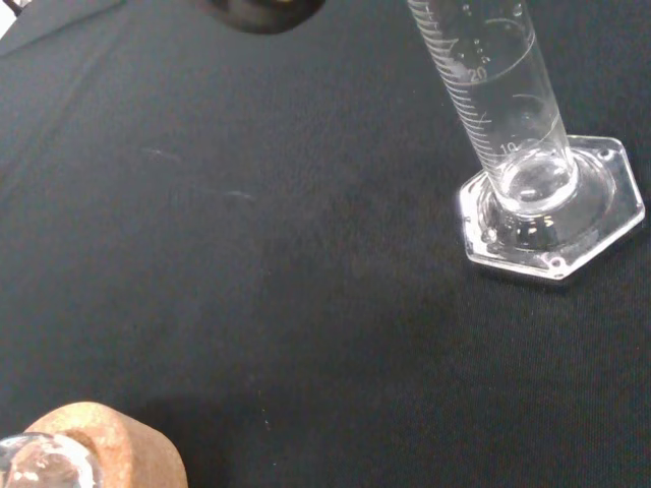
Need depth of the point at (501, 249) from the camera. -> Its depth is about 0.214 meters.
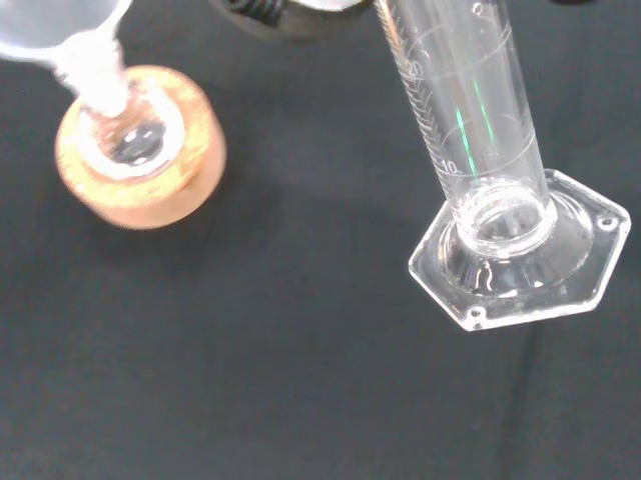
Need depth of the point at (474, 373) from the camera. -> Its depth is about 0.294 meters.
